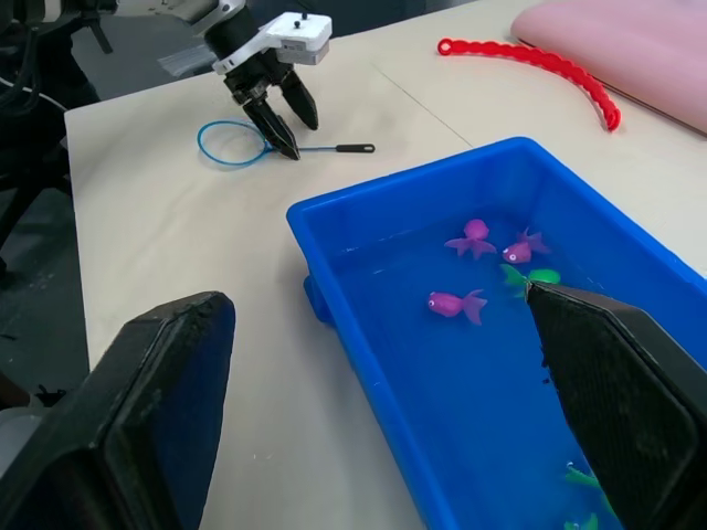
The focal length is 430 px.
Q1. The point at (326,197) vs the point at (102,146), which is nearer the lens? Reply in plain English.
A1. The point at (326,197), by the look of it.

Q2. Using depth, how far is the point at (214,433) from the point at (519,63)? I need it in cm. Reply in plain English.
A2. Close to 62.9 cm.

Q3. Which one's further back, the point at (519,63) or the point at (214,433)? Reply in plain English.
A3. That's the point at (519,63).

Q4. How far off is the point at (698,92) from whoever took this picture? I need it in cm. Reply in plain English.
A4. It's roughly 43.2 cm from the lens.

Q5. What's the range from the camera to the point at (302,51)? I need it in cm. Reply in plain English.
A5. The depth is 37.1 cm.

